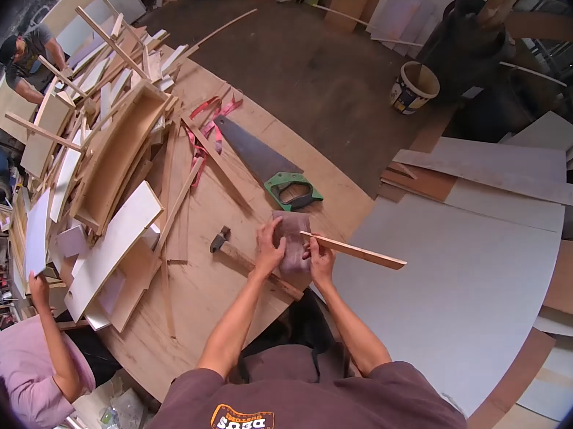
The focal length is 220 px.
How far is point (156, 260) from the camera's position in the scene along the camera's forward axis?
62.8 cm

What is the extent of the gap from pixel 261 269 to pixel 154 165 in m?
0.515

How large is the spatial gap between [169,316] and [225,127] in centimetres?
67.7

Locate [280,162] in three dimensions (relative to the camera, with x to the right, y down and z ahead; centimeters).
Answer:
(-1.9, -15.9, 68.1)

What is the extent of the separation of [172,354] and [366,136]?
1.731 meters

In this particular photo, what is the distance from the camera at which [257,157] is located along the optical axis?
682 mm

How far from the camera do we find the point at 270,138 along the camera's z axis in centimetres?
69.2

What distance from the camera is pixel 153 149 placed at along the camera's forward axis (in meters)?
0.667

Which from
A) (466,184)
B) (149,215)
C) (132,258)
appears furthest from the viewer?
(466,184)

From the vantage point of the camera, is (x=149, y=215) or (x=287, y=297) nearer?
(x=149, y=215)

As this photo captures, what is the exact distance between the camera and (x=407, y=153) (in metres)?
1.376

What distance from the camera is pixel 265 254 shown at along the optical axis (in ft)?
1.874

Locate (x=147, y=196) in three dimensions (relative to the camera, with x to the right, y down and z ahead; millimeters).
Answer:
(-391, -48, 542)

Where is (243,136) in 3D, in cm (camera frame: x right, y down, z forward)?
(-14.3, -25.6, 69.3)

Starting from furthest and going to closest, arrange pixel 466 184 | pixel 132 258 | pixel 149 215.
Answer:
pixel 466 184 → pixel 132 258 → pixel 149 215

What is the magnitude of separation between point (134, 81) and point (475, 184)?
1722 millimetres

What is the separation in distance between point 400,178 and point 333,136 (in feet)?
1.898

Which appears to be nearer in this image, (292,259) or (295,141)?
(292,259)

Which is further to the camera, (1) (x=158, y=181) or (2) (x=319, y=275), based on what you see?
(1) (x=158, y=181)

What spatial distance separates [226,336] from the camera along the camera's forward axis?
39.1 centimetres

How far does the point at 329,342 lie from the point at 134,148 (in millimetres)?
821

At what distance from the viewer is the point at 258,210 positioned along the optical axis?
2.193 ft

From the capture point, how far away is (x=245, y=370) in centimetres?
47.2
